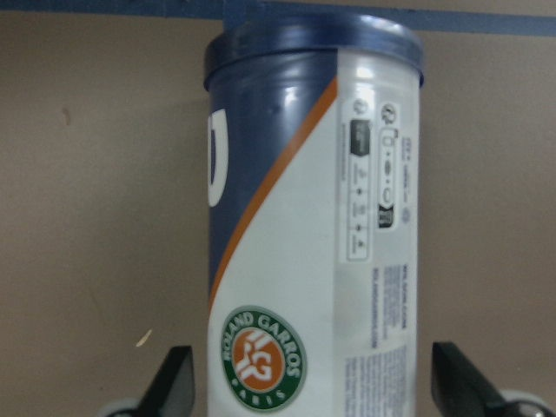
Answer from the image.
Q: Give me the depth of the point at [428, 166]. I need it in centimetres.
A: I'd estimate 19.2 centimetres.
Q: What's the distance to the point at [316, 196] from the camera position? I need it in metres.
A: The depth is 0.110 metres.
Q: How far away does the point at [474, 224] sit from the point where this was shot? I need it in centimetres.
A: Around 19.5 centimetres.
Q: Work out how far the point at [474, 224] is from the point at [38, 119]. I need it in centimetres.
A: ~20.5 centimetres
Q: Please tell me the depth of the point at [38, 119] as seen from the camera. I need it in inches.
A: Maybe 6.8 inches.
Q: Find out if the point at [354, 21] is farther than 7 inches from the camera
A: No
